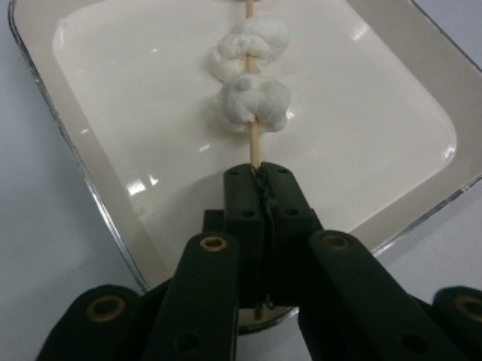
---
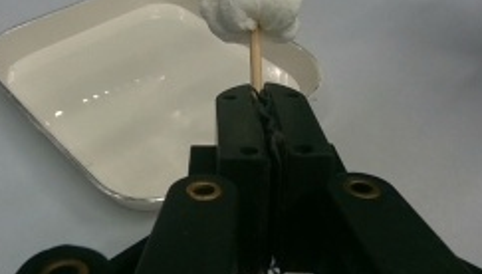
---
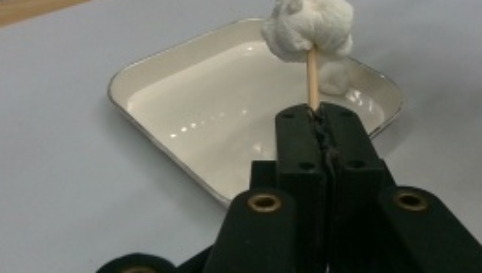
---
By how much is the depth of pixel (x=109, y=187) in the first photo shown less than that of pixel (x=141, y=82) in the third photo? 17.1 centimetres
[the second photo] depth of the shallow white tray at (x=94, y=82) 24.1 centimetres
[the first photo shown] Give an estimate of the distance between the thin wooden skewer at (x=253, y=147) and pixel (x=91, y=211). 5.8 centimetres
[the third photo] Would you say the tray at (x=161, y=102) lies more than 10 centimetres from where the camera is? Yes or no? yes
